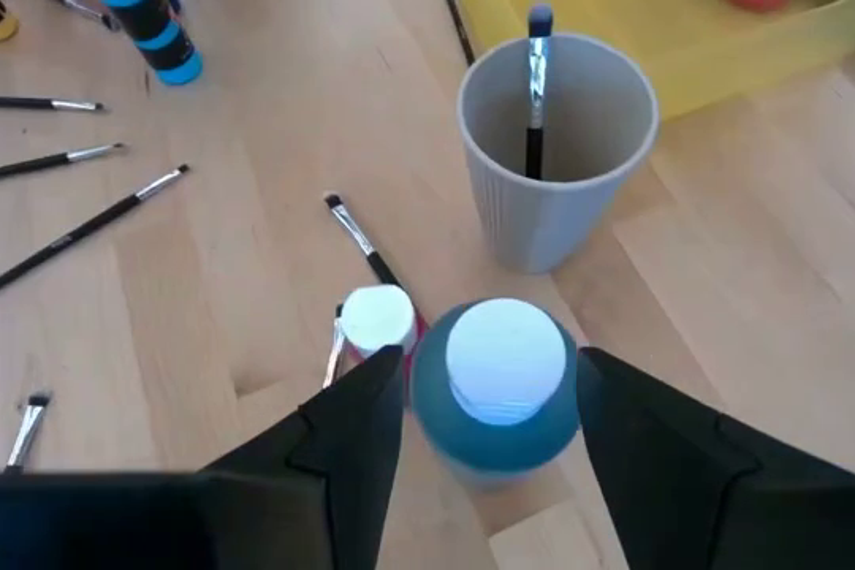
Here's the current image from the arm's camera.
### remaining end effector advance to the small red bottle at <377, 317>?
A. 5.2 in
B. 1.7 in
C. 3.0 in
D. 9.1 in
C

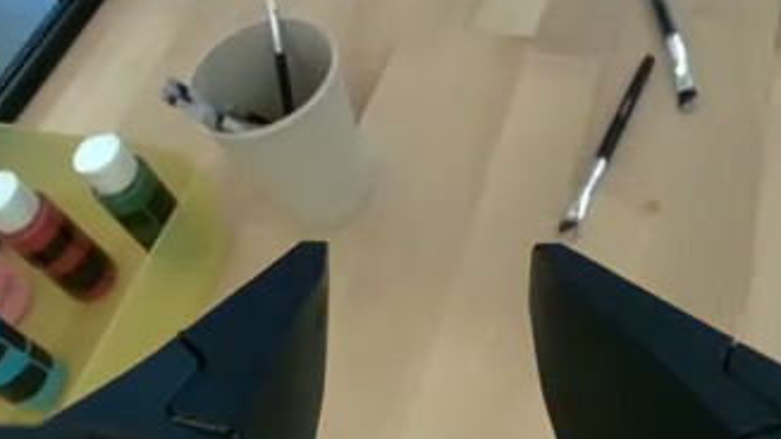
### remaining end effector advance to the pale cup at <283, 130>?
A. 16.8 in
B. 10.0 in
B

